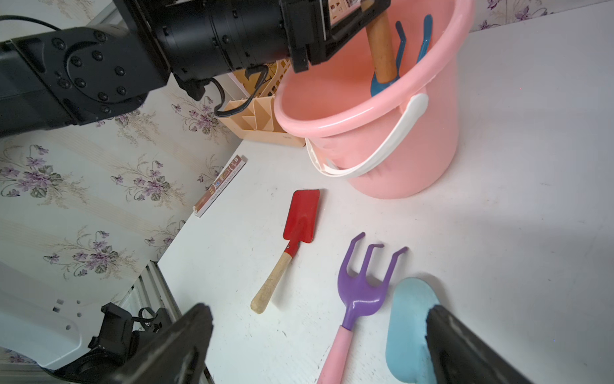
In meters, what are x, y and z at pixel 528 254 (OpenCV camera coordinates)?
(0.222, 0.058, 0.217)

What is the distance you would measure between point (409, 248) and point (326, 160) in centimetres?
14.9

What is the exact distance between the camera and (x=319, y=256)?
351 mm

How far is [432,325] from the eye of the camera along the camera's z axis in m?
0.09

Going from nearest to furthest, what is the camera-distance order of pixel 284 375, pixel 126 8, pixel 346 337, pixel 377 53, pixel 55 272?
pixel 126 8 < pixel 377 53 < pixel 346 337 < pixel 284 375 < pixel 55 272

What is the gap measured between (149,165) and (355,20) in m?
0.64

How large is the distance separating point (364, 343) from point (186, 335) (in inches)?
9.47

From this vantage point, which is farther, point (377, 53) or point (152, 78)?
point (377, 53)

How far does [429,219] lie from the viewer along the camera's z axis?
11.24 inches

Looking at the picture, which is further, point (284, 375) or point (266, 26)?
point (284, 375)

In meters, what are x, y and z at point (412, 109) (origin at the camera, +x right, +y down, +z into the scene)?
(0.081, -0.059, 0.167)

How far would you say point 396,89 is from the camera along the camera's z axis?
16.7 cm

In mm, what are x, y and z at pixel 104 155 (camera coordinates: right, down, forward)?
(-495, -84, 561)

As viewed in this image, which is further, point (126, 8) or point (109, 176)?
point (109, 176)

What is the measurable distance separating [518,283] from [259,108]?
583 millimetres

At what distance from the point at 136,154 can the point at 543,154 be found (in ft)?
2.65

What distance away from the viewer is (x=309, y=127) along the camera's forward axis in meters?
0.21

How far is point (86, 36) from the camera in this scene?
0.16 meters

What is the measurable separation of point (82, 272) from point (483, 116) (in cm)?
89.9

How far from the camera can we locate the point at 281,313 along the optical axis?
33.9 centimetres

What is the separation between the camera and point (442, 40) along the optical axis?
0.17 meters

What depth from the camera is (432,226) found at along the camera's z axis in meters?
0.28

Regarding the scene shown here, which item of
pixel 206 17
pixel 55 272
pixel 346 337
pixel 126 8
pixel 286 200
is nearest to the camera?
pixel 126 8
